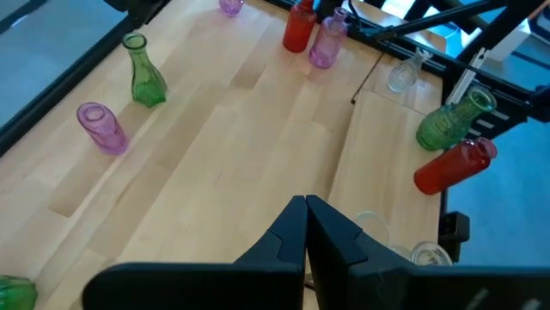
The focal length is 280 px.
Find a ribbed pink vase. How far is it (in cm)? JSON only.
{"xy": [98, 120], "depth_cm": 40.6}
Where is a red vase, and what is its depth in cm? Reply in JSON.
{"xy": [465, 160], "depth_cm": 41.5}
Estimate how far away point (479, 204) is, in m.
1.607
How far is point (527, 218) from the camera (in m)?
1.630
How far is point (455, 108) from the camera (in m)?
0.481
